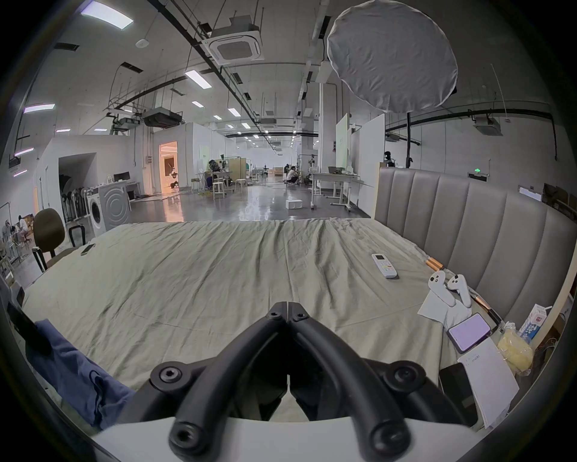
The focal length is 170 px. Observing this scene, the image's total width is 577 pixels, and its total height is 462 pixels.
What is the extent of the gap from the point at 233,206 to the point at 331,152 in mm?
3808

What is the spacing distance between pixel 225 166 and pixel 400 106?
6.69 meters

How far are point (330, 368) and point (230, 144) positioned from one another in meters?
8.10

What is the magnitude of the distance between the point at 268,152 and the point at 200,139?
10.029ft

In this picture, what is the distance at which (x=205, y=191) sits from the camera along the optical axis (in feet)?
17.68

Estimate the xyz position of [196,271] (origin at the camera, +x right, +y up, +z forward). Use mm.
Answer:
(-297, -129, 487)

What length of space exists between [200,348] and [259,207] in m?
3.49

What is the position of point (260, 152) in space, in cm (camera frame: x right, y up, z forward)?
(-120.9, 340.1, 677.7)

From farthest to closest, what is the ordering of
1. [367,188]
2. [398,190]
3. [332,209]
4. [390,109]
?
[332,209]
[367,188]
[390,109]
[398,190]

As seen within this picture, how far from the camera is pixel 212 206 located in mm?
3779

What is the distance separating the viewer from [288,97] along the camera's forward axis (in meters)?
5.90

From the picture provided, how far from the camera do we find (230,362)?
0.167 feet

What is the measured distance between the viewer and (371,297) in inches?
15.42

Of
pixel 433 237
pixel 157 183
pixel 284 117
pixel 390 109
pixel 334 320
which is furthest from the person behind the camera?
pixel 284 117

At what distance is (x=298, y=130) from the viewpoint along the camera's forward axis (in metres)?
6.64

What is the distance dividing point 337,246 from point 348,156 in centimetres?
350.6

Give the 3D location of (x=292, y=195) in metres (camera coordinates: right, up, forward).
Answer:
(0.109, 1.059, 4.922)

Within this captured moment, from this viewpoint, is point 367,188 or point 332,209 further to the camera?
point 332,209

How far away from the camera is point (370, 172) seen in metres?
2.69

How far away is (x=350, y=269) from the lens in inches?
20.43

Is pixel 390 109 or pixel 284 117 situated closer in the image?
pixel 390 109

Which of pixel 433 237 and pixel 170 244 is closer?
pixel 433 237

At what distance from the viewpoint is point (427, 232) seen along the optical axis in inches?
22.67
